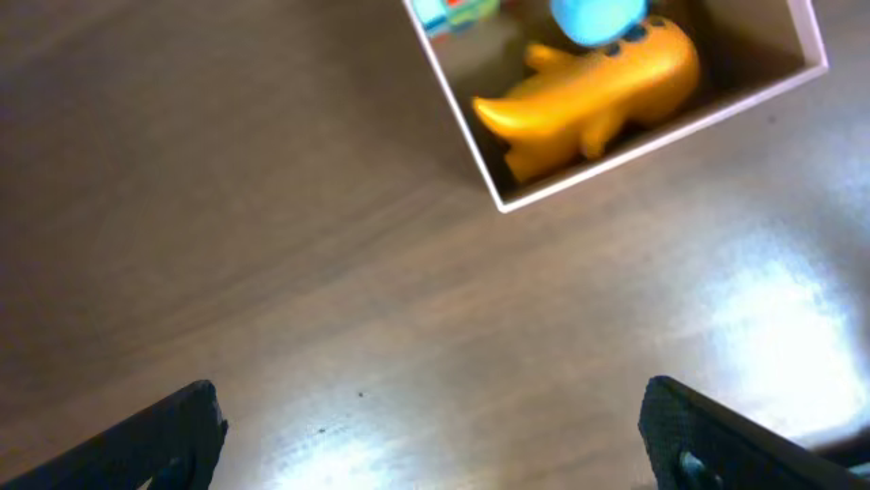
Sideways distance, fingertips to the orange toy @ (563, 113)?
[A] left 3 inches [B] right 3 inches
[B] right 3 inches
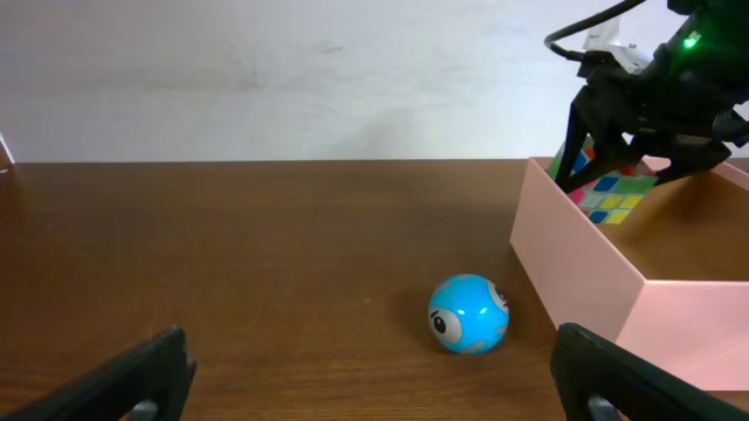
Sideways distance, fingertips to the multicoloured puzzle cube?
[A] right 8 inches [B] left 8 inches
[A] right 8 inches
